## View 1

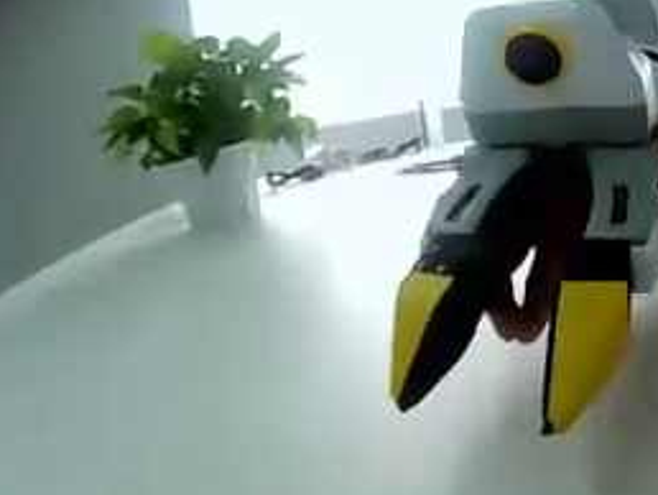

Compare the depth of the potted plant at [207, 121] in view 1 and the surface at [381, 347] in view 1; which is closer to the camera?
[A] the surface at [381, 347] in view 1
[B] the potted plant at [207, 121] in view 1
[A] the surface at [381, 347] in view 1
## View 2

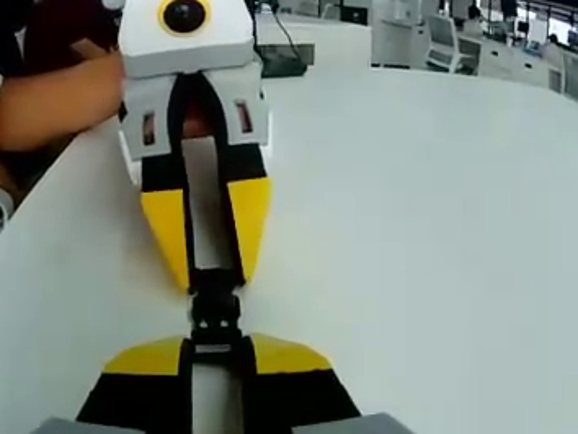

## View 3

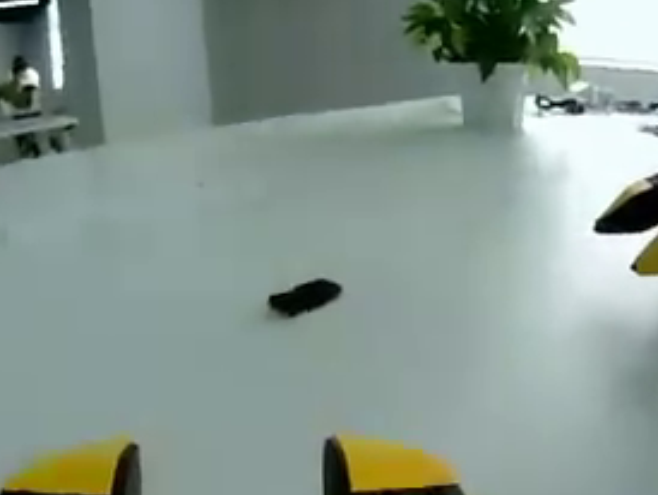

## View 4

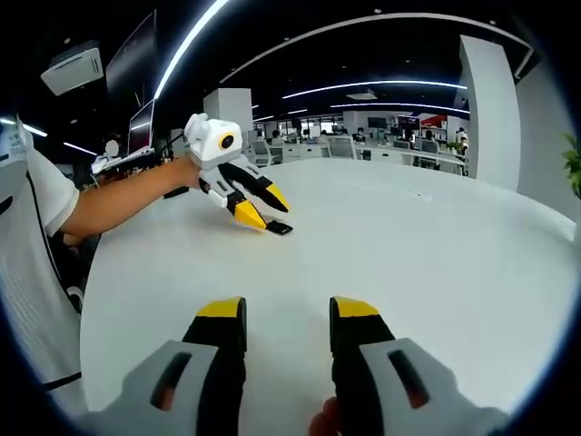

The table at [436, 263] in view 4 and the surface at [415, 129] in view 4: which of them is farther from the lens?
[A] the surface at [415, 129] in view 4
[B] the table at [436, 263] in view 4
[A] the surface at [415, 129] in view 4
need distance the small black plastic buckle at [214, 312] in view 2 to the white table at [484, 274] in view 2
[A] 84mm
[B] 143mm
[B] 143mm
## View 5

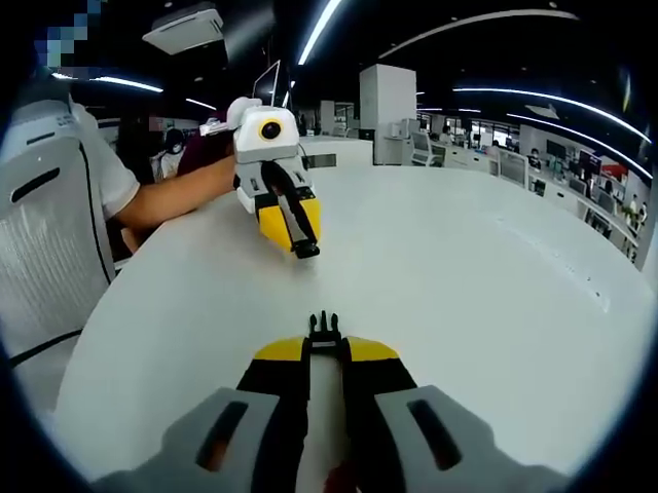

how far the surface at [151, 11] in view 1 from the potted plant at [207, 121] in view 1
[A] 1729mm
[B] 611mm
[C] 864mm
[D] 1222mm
[A] 1729mm
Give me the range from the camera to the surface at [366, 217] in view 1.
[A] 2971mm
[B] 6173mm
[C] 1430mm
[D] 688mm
[D] 688mm
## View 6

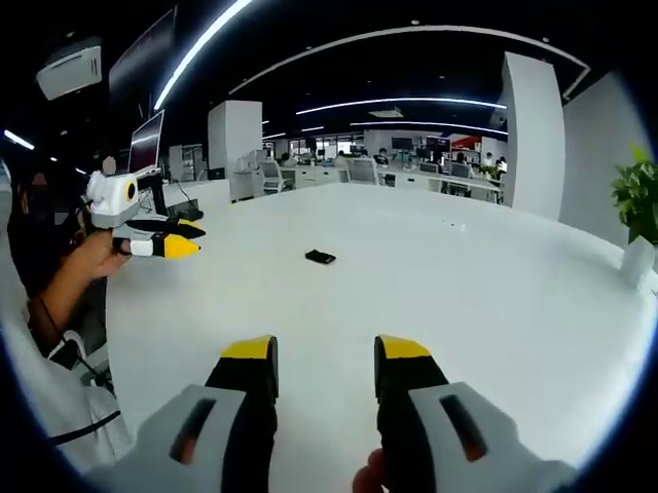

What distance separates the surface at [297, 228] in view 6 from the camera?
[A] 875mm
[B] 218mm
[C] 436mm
[C] 436mm
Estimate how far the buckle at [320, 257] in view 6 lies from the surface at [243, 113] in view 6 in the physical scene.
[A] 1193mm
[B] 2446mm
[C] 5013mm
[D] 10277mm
[C] 5013mm
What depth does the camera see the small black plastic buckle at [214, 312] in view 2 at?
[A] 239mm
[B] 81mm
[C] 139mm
[C] 139mm
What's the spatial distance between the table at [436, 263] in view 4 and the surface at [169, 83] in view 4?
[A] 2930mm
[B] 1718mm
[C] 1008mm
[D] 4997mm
[D] 4997mm
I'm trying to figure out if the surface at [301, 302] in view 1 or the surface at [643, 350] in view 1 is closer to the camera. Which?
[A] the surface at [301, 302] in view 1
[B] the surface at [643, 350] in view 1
[B] the surface at [643, 350] in view 1
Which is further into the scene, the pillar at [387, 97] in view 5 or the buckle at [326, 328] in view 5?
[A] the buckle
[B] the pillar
[B] the pillar
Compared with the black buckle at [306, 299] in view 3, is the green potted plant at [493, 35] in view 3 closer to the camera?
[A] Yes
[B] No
[B] No
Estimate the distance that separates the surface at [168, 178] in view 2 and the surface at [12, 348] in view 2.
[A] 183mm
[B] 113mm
[B] 113mm
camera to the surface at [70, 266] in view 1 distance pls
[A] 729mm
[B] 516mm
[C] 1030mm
[C] 1030mm
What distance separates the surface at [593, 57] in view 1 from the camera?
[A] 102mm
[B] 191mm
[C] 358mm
[B] 191mm
